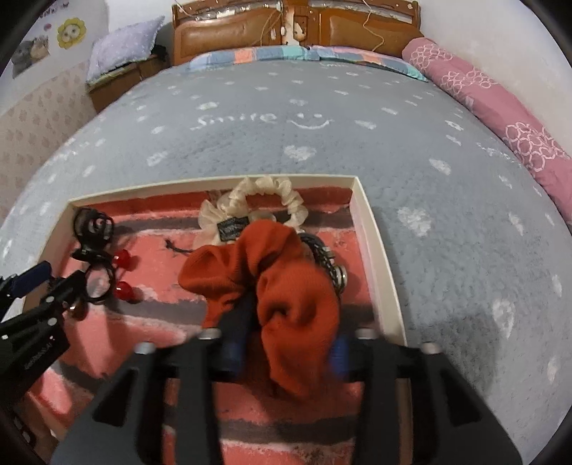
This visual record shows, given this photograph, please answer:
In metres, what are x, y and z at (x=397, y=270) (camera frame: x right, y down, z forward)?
(0.088, 0.028, 0.159)

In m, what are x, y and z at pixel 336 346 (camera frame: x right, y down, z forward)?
(0.020, 0.045, 0.079)

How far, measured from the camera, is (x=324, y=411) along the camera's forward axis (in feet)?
0.319

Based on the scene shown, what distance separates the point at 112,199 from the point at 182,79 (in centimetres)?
87.0

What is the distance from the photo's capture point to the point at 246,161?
0.247 meters

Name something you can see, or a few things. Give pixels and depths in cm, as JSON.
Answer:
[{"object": "cream scrunchie", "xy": [265, 200], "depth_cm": 17.9}]

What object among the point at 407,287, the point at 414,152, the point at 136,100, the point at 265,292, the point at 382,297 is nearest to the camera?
the point at 265,292

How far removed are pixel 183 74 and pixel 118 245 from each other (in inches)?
41.85

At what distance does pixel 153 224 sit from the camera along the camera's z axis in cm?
18.3

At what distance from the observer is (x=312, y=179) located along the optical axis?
0.558 ft

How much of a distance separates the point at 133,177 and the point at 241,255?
242mm

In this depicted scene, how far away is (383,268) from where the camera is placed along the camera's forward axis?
126 millimetres

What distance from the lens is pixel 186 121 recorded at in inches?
13.83

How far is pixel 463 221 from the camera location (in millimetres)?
186

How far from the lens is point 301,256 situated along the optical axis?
11.7cm

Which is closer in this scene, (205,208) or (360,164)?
(205,208)

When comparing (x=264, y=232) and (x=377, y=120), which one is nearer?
(x=264, y=232)

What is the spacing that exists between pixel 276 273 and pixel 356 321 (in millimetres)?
69
